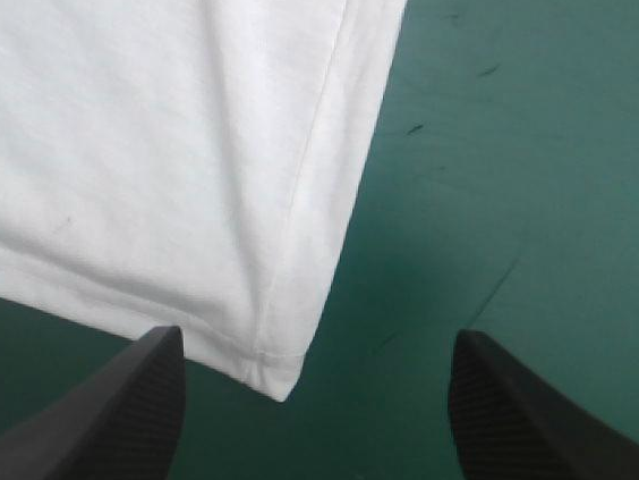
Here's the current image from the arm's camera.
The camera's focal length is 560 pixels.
For the point at (495,60) and the point at (164,356), whose distance to the camera is larger? Answer in a sentence. Answer: The point at (495,60) lies farther out.
Please give distance of the point at (588,300) from the point at (495,60). Answer in centimetres. Tell me briefly. Answer: Somewhere around 9.4 centimetres.
Could you check if the point at (61,152) is closer to the camera than 10 centimetres? (yes/no) Answer: no
Depth estimate for the point at (368,396), please. Answer in centimetres. Answer in a sentence. Answer: It's 21.6 centimetres away.
how far the point at (164,356) from the point at (61,152)
Answer in centimetres. Answer in a sentence. Answer: It comes to 13.0 centimetres.
distance camera the point at (330,10)
Answer in centimetres. Answer in a sentence. Answer: The point at (330,10) sits about 19.8 centimetres away.
